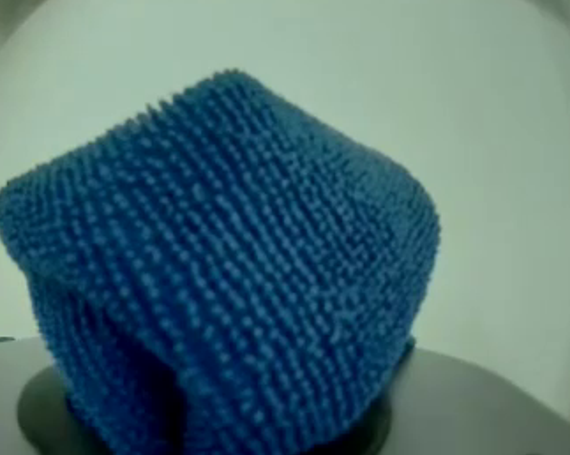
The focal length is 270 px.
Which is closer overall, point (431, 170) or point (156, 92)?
point (431, 170)

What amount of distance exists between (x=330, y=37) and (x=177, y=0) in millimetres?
595

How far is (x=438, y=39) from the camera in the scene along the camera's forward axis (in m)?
0.555

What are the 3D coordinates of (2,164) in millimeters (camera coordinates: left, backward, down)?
(1633, -972, -295)

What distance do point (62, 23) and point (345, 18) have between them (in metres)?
1.491

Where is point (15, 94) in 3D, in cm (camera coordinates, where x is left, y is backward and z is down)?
(163.9, -95.4, -77.7)

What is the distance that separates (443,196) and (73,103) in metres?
1.355

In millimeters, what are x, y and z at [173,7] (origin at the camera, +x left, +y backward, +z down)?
(355, -690, -784)

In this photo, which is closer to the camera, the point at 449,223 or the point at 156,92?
the point at 449,223

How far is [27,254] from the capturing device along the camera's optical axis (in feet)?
0.164

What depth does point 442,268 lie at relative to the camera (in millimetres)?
601

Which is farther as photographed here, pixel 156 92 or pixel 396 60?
pixel 156 92

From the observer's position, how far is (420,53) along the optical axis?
0.569 m

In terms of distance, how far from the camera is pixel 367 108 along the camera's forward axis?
1.995ft

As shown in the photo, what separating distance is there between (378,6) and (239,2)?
0.419 m

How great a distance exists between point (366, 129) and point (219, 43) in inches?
19.71

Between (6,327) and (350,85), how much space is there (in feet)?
5.801

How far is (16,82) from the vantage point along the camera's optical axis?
3.117 ft

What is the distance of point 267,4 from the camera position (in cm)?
62.8

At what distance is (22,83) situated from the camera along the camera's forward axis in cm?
93.4

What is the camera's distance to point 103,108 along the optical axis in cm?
77.8
